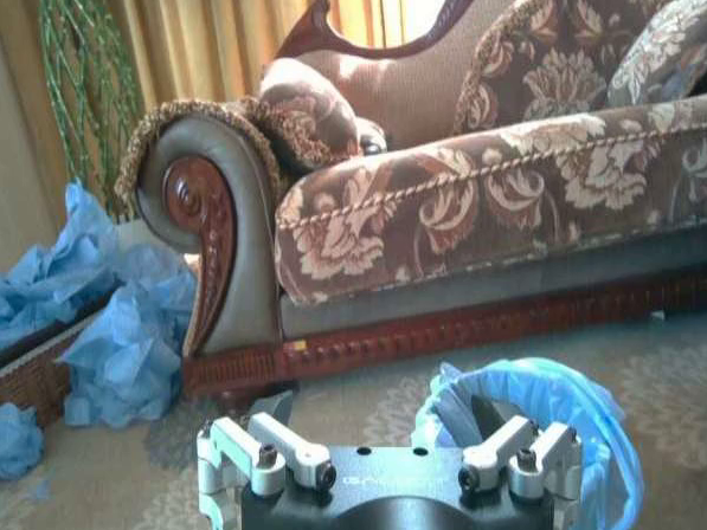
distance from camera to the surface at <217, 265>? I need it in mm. That's 939 millimeters.
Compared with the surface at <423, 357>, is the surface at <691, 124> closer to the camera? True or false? true
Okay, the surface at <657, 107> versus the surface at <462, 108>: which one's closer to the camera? The surface at <657, 107> is closer.
